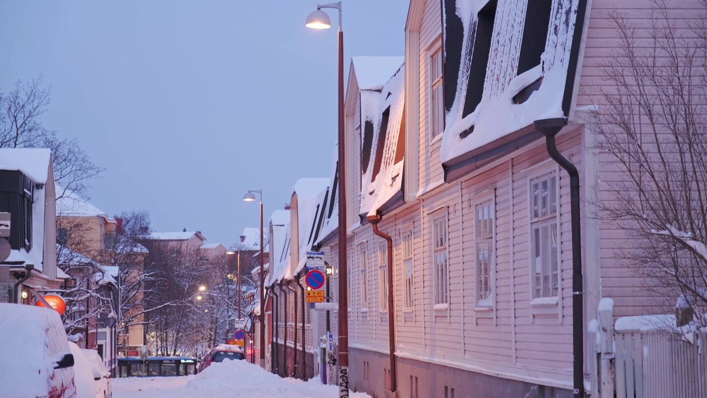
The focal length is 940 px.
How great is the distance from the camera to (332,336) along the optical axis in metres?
30.8

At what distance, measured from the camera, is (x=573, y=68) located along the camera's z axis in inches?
412

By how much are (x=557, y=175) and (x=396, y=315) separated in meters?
10.7

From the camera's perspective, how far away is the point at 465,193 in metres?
15.7

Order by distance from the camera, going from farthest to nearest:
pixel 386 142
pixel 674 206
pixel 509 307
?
pixel 386 142, pixel 509 307, pixel 674 206

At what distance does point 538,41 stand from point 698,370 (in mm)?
4525

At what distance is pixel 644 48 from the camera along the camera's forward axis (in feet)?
35.0

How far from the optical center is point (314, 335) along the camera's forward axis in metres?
37.4

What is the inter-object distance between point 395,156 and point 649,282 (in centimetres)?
1071

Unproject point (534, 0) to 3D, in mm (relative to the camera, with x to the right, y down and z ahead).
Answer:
(2317, -2536, 11992)

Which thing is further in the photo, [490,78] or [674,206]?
[490,78]

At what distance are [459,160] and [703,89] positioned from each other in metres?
4.50

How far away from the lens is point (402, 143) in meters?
20.1

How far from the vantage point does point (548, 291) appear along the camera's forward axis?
1179 centimetres

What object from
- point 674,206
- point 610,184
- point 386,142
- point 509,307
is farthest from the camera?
point 386,142

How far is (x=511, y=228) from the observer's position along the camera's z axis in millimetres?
13125

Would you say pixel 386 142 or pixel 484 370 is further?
pixel 386 142

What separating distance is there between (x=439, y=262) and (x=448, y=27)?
14.5 ft

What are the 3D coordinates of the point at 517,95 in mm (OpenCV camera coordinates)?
(2086, -1315, 11922)

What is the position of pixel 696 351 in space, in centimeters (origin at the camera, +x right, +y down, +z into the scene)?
(336, 149, 920)

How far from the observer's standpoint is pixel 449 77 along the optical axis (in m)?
15.5

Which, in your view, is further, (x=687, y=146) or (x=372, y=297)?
(x=372, y=297)

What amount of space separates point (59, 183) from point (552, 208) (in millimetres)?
34496
